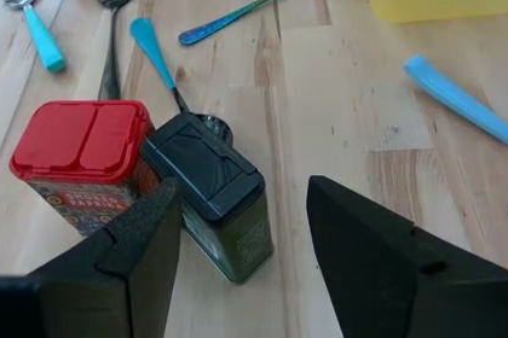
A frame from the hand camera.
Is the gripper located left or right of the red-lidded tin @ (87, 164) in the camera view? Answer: right
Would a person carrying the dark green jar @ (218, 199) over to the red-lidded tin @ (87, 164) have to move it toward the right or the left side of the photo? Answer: left
